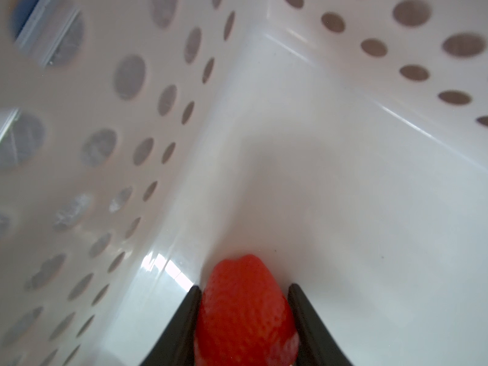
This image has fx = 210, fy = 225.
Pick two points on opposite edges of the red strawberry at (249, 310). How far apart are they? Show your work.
True size ≈ 3.6 cm
Edge pixels: (199, 310), (290, 310)
Size in pixels = 290 − 199 = 91 px
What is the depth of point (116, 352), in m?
0.106
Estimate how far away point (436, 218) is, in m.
0.090
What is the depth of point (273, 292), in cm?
8.1
